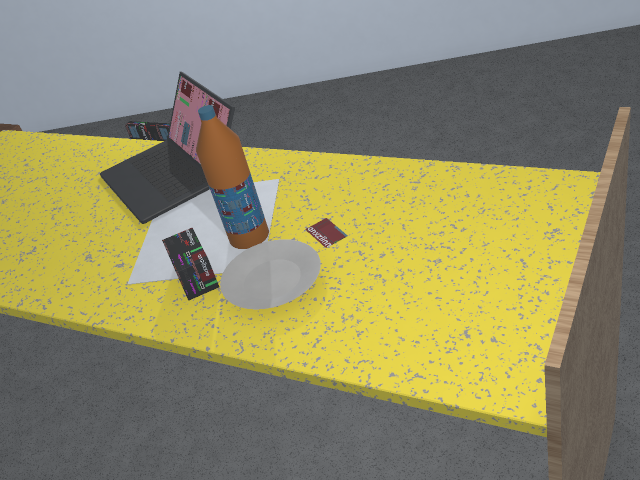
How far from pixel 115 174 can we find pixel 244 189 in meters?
0.564

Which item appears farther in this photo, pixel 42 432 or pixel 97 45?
pixel 97 45

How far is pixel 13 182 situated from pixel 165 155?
441 millimetres

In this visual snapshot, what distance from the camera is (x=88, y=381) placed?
253.8 centimetres

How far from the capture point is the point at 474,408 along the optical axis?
1.147 metres

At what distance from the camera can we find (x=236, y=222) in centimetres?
153.3

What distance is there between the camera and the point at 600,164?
2.868 meters

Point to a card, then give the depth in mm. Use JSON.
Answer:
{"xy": [326, 232], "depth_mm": 1563}

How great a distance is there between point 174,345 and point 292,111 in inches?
96.88

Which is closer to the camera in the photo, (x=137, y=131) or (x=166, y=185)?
(x=166, y=185)

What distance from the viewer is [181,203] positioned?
176.1 centimetres

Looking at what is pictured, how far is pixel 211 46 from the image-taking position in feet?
12.465

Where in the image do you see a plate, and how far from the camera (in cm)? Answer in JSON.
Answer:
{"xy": [270, 274], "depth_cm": 148.8}

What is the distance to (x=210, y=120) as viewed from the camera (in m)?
1.420

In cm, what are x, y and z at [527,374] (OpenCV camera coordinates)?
(32.4, 21.0, 117.5)

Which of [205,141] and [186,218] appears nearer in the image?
[205,141]

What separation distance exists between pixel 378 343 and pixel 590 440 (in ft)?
1.686

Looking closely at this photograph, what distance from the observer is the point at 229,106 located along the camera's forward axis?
5.683 ft

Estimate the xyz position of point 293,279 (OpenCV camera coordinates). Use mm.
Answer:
(-52, 77, 1462)
